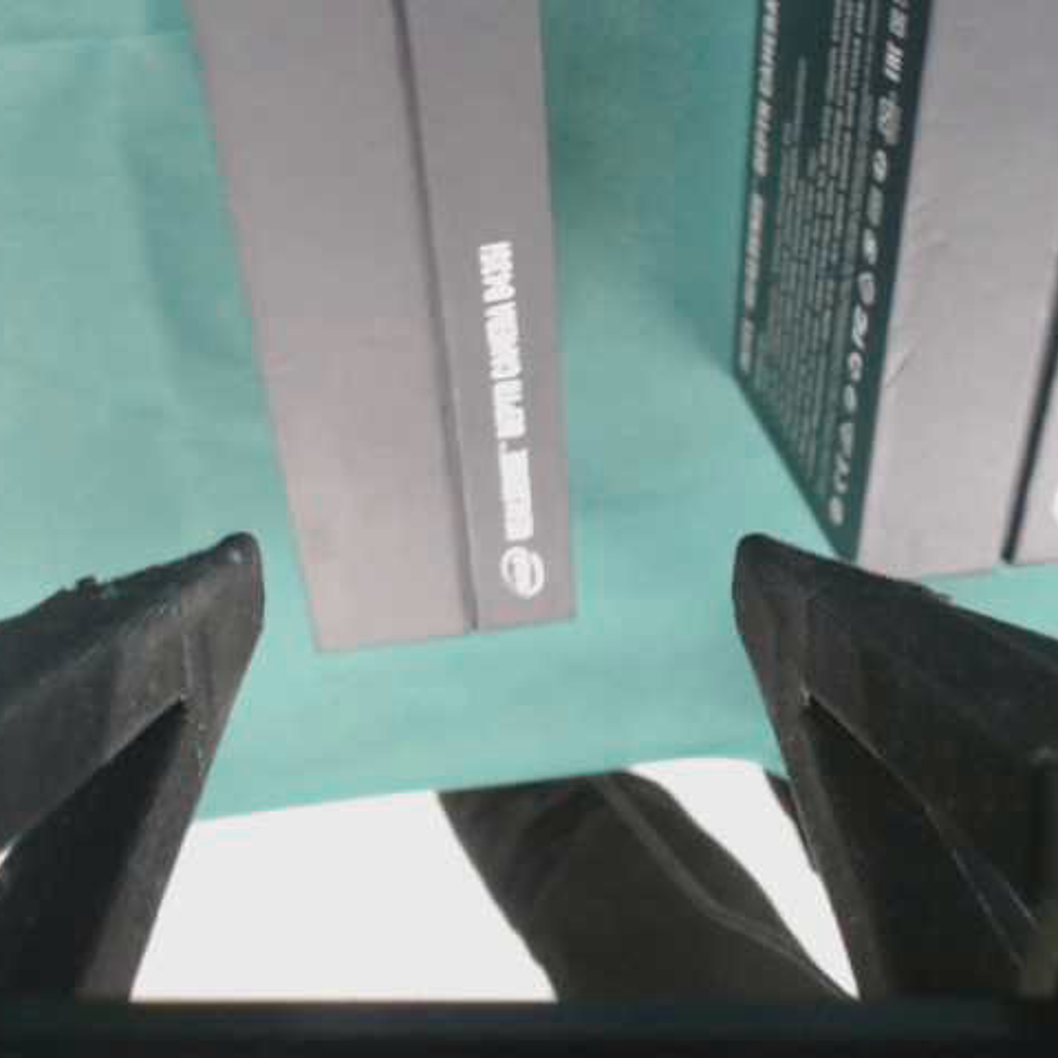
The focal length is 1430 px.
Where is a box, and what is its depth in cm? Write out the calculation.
Position in the image: (378, 126)
Edges: (256, 325), (554, 298)
Span in the image = √((554 - 256)² + (325 - 298)²) = 299 px
Actual span ≈ 5.2 cm
Depth = focal length × actual span / span in the image = 1430 × 5.2 / 299 = 24.9 cm
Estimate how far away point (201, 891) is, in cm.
44.3
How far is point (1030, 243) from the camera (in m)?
0.25
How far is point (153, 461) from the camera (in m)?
0.36
